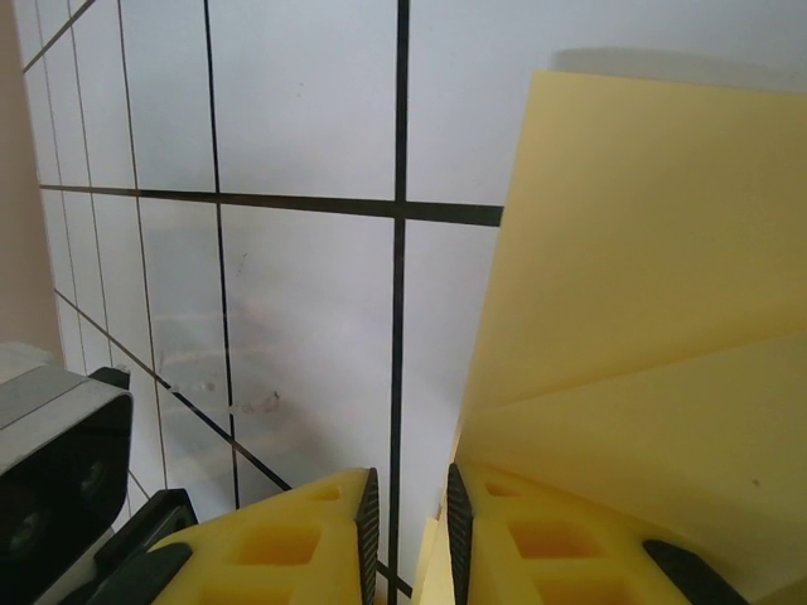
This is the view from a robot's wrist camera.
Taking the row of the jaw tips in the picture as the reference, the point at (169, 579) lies below it.
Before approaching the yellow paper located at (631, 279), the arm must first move 3.2cm right and 4.3cm up.
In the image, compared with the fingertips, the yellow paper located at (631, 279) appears higher.
